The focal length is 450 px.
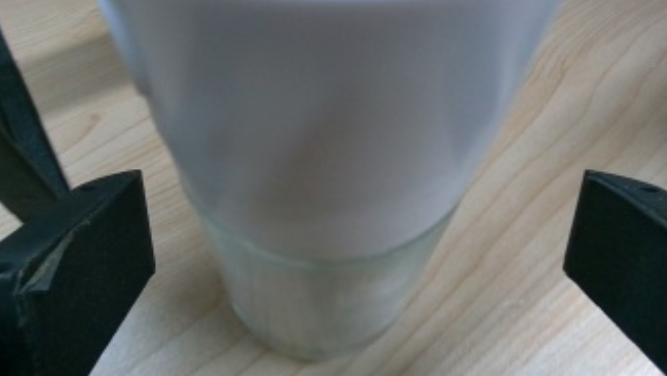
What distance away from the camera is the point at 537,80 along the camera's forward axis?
0.660ft

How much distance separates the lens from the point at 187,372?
0.402 feet

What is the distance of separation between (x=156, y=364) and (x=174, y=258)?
0.03 meters

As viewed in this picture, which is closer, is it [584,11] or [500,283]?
[500,283]

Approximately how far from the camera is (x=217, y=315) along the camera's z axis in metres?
0.13

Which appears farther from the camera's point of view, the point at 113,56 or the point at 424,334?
the point at 113,56

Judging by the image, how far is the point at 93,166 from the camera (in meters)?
0.16

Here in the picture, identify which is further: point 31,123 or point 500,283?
point 31,123

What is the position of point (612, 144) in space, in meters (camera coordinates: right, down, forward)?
(0.113, -0.018, 0.183)

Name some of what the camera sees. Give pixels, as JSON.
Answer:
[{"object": "jar", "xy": [328, 176]}]

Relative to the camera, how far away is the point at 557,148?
7.04 inches

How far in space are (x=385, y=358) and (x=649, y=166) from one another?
0.13 metres

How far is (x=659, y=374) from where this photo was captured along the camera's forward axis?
5.15 inches

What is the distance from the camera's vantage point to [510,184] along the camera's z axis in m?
0.17

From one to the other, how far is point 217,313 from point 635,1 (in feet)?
0.87

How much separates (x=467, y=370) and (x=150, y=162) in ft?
0.42

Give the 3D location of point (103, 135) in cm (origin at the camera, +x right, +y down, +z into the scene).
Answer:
(-8.9, -2.0, 16.8)

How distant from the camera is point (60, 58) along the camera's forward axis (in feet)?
0.64
